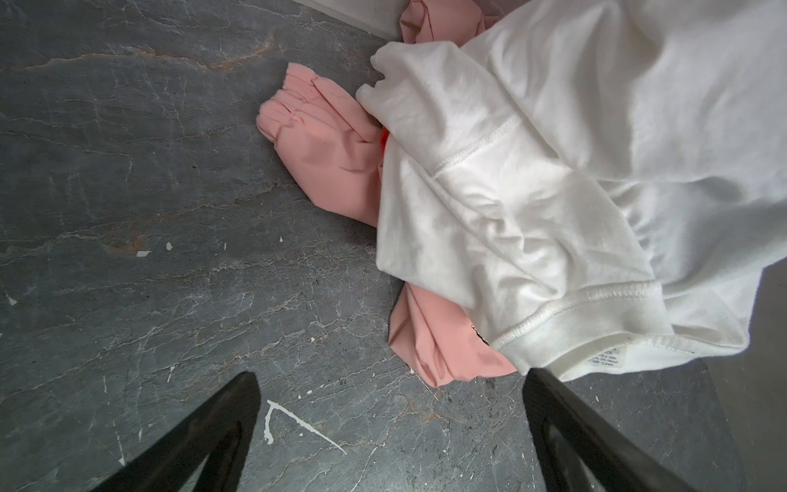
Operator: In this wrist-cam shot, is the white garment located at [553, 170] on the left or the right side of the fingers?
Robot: Right
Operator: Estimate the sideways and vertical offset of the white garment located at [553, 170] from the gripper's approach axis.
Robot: 10.4 centimeters right and 4.4 centimeters up
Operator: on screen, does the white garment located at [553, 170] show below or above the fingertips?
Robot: Above
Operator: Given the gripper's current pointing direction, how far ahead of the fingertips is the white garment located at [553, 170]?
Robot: About 11.1 centimeters
